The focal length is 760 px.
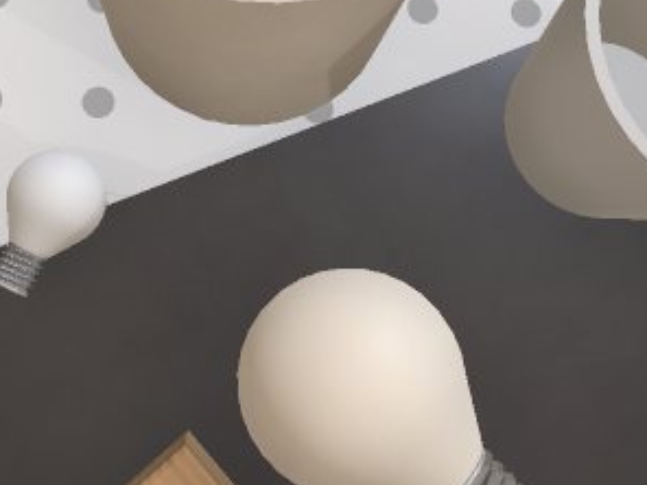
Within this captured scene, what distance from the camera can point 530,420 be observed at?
233 mm

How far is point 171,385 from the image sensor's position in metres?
0.22

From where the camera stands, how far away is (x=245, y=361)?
0.611 feet

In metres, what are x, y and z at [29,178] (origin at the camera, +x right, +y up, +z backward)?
(-0.078, 0.017, -0.194)

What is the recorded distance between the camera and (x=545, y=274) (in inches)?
9.39

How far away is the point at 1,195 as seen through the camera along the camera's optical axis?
0.22 metres

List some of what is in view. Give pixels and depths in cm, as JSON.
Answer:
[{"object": "bulb", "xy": [379, 409], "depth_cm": 17.0}]

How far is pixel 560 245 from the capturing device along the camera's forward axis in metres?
0.24

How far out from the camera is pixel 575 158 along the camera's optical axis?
19.4 centimetres

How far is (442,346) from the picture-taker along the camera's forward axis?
182mm
